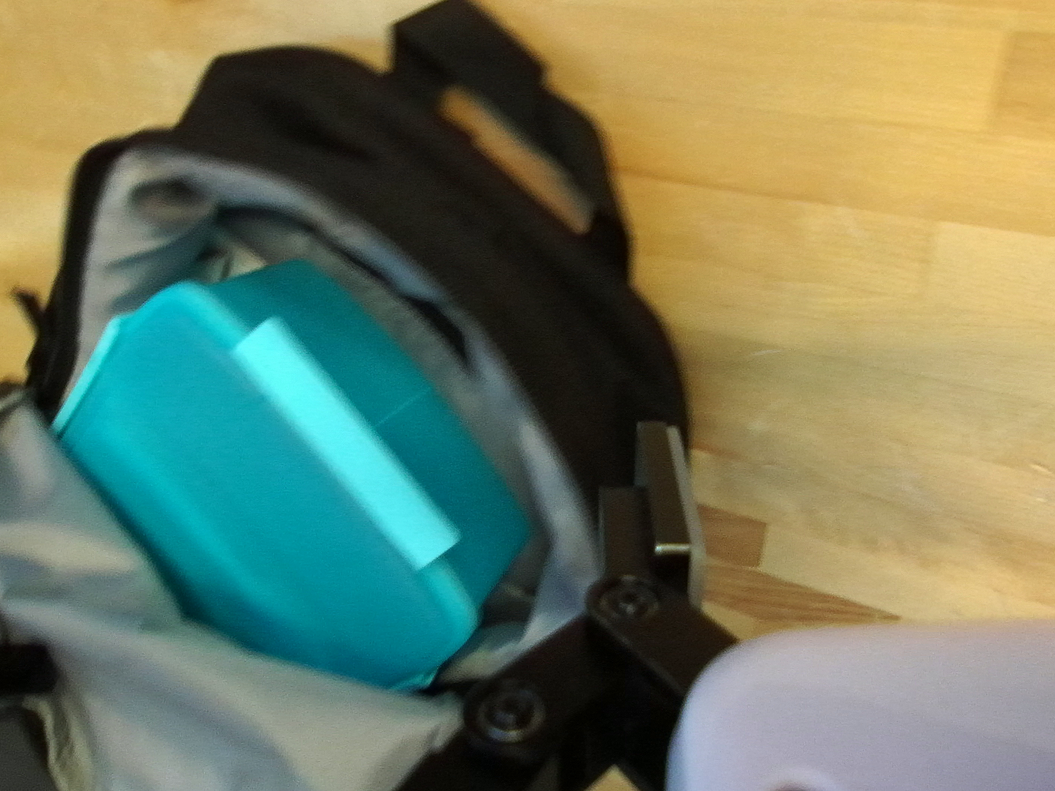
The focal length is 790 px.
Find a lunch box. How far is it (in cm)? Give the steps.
Location: (253, 476)
Edges: (159, 296), (438, 670)
Size in the image = √((438 − 159)² + (670 − 296)²) = 467 px
Actual size ≈ 17.9 cm
Distance = focal length × actual size / size in the image = 790 × 17.9 / 467 = 30.3 cm
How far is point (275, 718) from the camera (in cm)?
28.7
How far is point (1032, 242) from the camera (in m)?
0.25
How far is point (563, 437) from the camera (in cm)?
25.3
